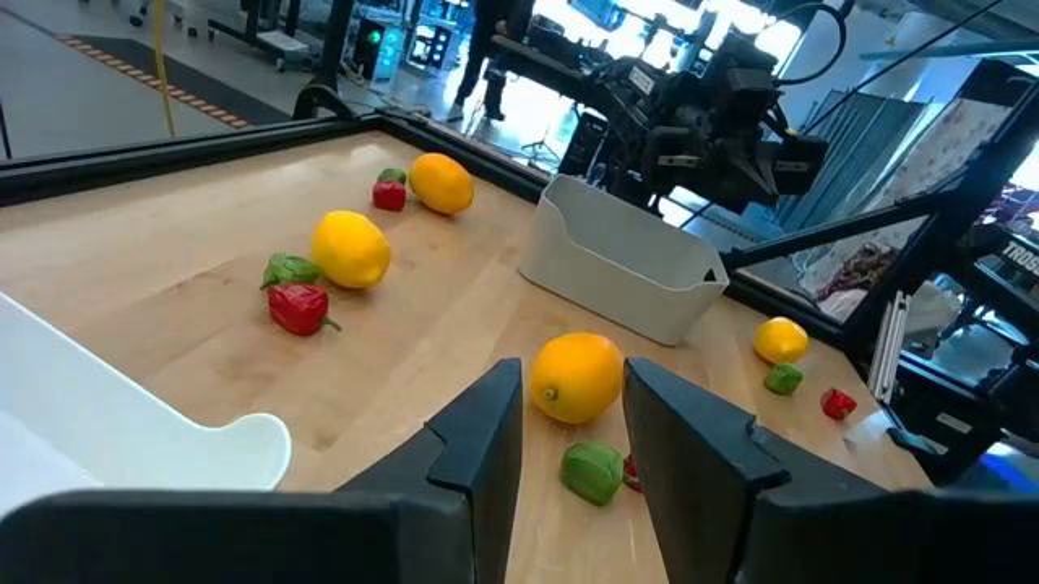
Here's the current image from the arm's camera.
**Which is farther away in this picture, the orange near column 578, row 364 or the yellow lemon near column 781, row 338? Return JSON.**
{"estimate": "yellow lemon"}

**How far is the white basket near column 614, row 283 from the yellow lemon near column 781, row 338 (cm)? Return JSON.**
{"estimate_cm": 20.8}

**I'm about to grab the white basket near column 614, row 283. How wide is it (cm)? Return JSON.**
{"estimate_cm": 17.7}

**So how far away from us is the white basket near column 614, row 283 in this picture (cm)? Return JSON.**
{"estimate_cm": 48.8}

